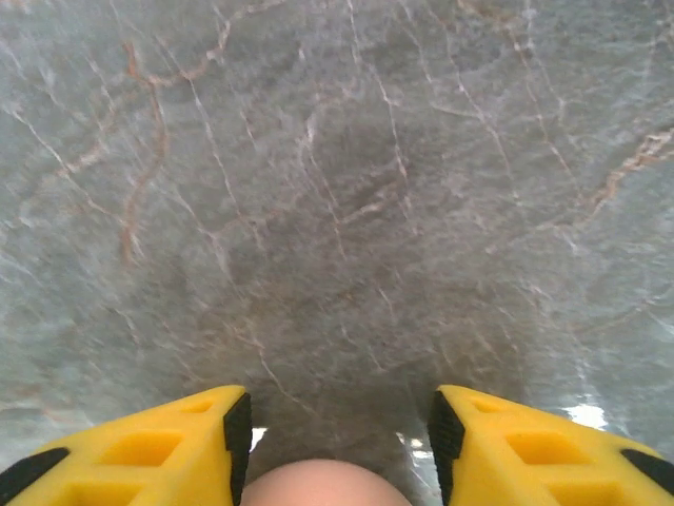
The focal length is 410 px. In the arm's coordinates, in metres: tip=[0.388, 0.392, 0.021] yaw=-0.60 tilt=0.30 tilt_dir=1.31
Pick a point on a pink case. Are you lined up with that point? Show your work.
Pink case: pixel (316, 485)
Where the gripper would land: (343, 403)
Gap right in the image ≈ -0.004 m
Gap up in the image ≈ -0.011 m
Image right, in the arm's axes = (cos(yaw), sin(yaw)) = (cos(-0.60), sin(-0.60)) = (0.825, -0.565)
Image up, in the arm's axes = (-sin(yaw), cos(yaw)) = (0.565, 0.825)
Move = gap right * image right + gap up * image up = -0.004 * (0.825, -0.565) + (-0.011) * (0.565, 0.825) = (-0.010, -0.007) m
Goal = tip + move = (0.388, 0.392) + (-0.010, -0.007) = (0.378, 0.385) m
Length of the move = sqrt((-0.010)^2 + (-0.007)^2) = 0.012 m
Lined up (within 0.02 m)? 0.012 < 0.02, so yes
